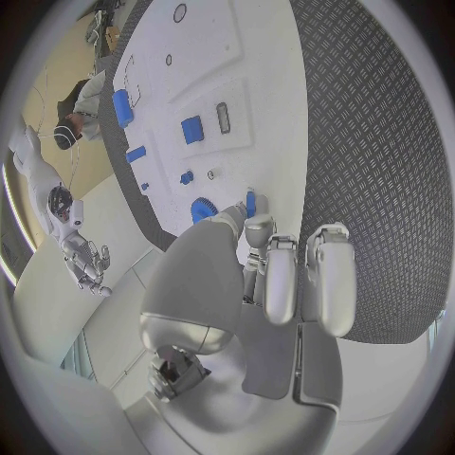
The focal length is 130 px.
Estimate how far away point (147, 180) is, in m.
0.243
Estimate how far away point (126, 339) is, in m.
0.787
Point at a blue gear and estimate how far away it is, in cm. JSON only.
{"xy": [201, 209], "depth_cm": 19.2}
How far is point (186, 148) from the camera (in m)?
0.150
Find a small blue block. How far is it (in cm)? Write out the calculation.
Pixel: (191, 127)
Opposite edges: (189, 117), (195, 140)
Size in the image = sqrt((195 - 189)^2 + (140 - 117)^2) = 24 px
Actual size: about 2.1 cm
Distance = focal length * actual size / size in the image = 130 * 2.1 / 24 = 11.4 cm
